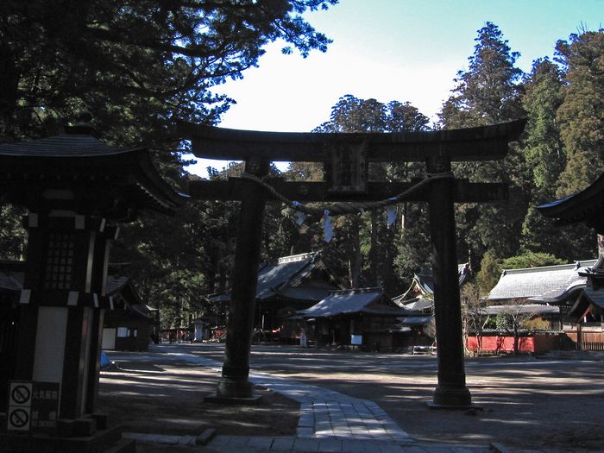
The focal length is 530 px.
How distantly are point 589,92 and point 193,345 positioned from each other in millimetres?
41910

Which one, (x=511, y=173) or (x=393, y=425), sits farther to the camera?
(x=511, y=173)

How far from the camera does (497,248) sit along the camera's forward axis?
5400 centimetres

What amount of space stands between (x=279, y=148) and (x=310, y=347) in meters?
30.7

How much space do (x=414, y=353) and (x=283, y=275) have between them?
1762 cm

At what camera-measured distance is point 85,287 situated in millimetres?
6559

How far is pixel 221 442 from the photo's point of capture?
7000mm

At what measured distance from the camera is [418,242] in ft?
195

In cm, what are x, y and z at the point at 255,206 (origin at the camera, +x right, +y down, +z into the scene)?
(-96, -41, 1094)

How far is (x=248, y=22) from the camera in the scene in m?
11.8

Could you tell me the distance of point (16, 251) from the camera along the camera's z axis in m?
18.0

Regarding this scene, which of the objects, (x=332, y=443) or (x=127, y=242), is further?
(x=127, y=242)

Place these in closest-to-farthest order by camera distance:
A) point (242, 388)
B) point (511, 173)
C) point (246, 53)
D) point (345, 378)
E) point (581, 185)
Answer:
point (242, 388) → point (246, 53) → point (345, 378) → point (581, 185) → point (511, 173)

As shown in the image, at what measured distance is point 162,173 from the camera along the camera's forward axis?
20625 mm

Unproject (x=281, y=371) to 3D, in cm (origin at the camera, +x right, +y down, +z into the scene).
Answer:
(-74, 527, 1923)

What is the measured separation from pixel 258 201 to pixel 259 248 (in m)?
0.98

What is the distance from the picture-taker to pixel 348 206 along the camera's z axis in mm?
10328

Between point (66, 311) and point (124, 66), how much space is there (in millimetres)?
7181

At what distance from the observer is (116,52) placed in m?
12.2

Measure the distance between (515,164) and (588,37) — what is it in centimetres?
1475

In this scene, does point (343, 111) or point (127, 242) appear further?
point (343, 111)

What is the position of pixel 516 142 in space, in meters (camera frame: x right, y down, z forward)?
(24.96, -9.74, 61.53)

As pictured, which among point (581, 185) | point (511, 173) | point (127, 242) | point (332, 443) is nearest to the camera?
point (332, 443)
